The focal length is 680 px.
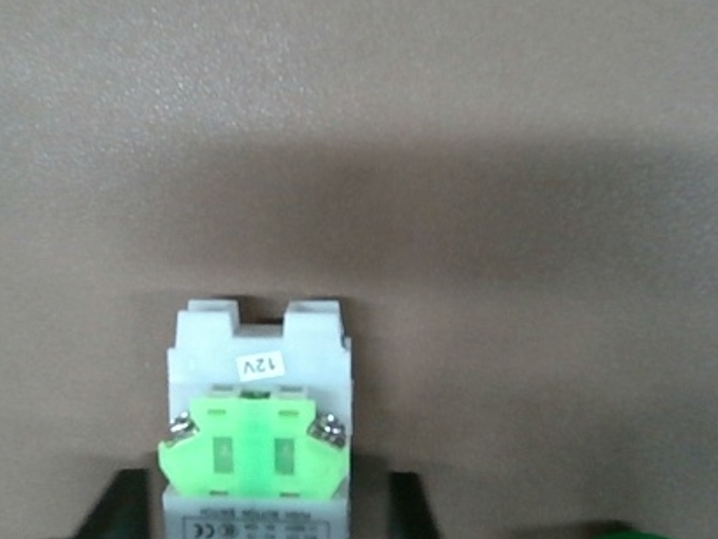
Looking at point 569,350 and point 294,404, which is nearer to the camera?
point 294,404

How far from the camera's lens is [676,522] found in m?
0.163

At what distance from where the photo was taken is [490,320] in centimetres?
15.5

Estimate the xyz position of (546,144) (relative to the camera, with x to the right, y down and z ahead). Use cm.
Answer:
(4.0, -2.7, 14.9)

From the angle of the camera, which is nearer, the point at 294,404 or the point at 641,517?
the point at 294,404

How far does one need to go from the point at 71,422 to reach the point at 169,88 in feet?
0.269

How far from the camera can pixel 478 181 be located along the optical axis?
0.150 m

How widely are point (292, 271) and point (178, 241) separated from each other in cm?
2.7

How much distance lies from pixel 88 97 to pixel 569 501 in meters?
0.143

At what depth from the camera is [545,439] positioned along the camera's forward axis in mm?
160

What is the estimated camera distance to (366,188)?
15.0cm

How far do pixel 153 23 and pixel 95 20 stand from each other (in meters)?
0.013

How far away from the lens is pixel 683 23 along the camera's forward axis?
0.475 ft

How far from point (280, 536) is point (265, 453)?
0.057 ft

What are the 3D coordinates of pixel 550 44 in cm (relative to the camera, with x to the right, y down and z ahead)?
(4.0, -4.7, 14.5)

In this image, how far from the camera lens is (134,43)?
144mm

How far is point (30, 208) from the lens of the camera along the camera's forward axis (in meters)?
0.150

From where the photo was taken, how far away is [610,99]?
14.7cm

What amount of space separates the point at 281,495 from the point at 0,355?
0.252ft

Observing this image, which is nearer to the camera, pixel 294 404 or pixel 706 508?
pixel 294 404

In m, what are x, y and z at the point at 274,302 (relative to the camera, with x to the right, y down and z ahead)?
(-0.019, 0.008, 0.154)
